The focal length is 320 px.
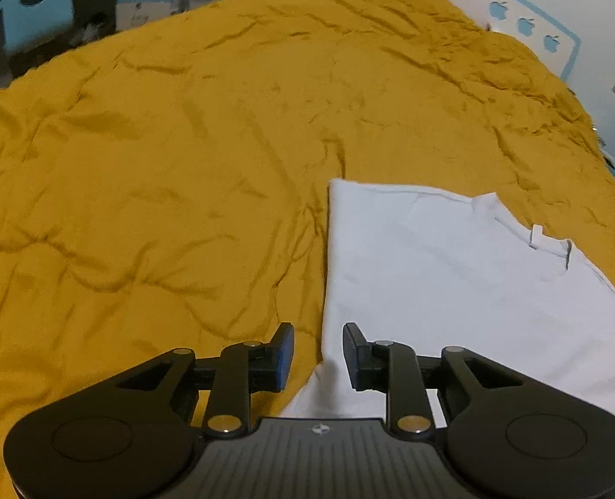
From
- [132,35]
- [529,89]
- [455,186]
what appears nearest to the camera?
[455,186]

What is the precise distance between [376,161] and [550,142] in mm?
659

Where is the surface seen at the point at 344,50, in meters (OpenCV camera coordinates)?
(0.080, -0.457, 0.629)

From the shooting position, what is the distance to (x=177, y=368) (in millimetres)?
84

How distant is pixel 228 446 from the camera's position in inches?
2.12

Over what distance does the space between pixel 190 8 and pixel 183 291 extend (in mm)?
1677

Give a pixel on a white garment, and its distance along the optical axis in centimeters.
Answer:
(448, 276), 24.9 centimeters

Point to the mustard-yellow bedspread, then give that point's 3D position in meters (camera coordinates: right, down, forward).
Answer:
[167, 160], at (-0.137, -0.087, 0.283)

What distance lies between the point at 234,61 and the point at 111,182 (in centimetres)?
33.2

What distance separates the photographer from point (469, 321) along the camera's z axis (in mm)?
223

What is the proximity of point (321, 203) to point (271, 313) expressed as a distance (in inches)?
4.72

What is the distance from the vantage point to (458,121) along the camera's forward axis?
1.678ft

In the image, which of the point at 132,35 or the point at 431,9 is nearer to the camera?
the point at 132,35

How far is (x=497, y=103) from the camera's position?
68.6 cm

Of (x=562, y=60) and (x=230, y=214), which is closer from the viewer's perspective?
(x=230, y=214)

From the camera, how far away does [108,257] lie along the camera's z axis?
20.6 centimetres

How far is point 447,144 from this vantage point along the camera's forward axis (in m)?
0.435

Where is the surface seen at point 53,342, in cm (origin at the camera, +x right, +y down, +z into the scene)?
(-16.9, 6.0, 15.5)

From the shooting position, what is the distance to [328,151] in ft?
1.128
